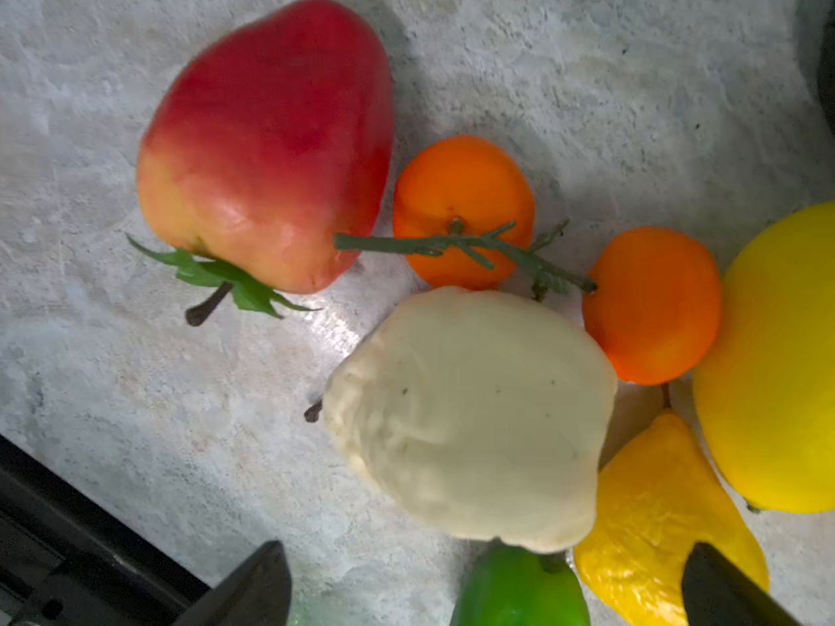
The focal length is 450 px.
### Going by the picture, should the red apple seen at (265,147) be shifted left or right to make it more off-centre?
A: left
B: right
A

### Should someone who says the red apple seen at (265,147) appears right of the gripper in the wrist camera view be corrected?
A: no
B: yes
B

